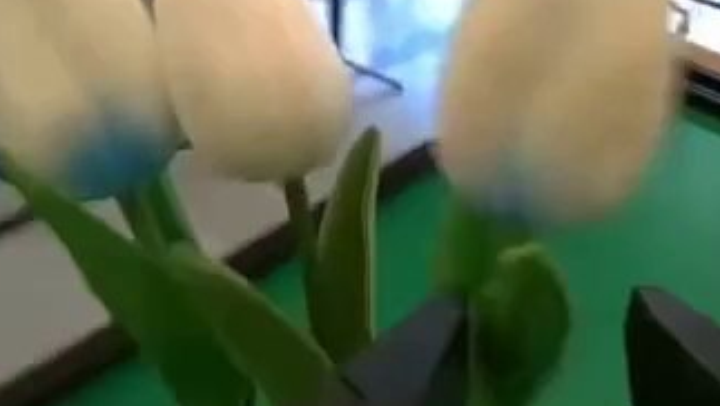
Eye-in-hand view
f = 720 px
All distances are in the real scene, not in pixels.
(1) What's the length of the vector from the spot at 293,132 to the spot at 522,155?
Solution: 0.042 metres.
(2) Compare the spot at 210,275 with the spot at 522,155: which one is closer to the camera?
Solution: The spot at 522,155.
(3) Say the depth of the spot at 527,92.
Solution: 0.109 metres.
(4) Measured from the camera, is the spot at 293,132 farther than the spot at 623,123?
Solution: Yep.
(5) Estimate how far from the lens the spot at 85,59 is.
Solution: 0.123 metres.
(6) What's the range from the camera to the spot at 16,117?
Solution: 0.125 metres.
